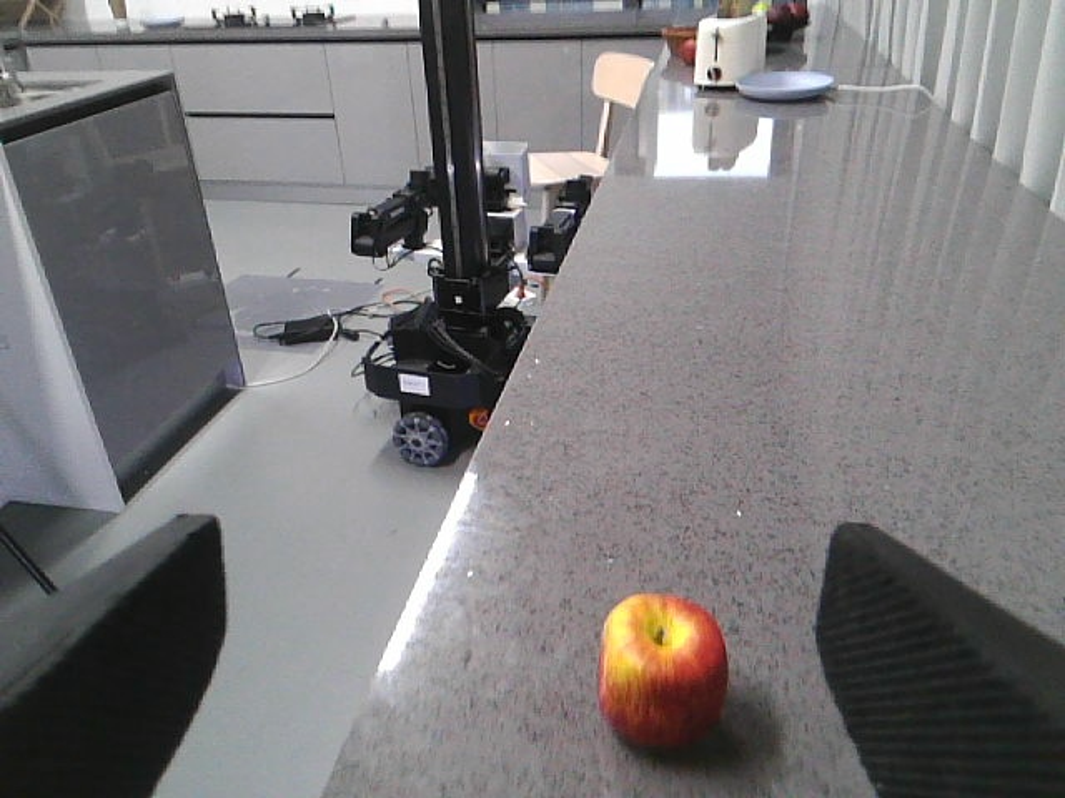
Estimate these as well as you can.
<question>Do you know how wide the apple @ (x=663, y=670) is (meters)?</question>
<answer>0.07 m</answer>
<question>I need to know which is nearer the camera, the speckled grey countertop @ (x=749, y=331) or the blue plate @ (x=782, y=83).</question>
<answer>The speckled grey countertop</answer>
<question>Estimate how far from the lens the apple @ (x=663, y=670) is. Use meters.</question>
<answer>0.40 m</answer>
